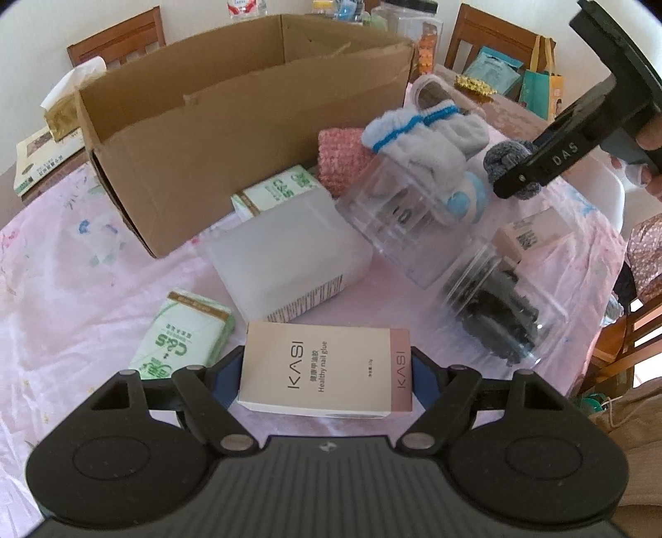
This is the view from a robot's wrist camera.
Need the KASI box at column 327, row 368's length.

0.072m

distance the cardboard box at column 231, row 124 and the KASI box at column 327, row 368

0.157m

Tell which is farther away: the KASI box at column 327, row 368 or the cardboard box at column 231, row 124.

the cardboard box

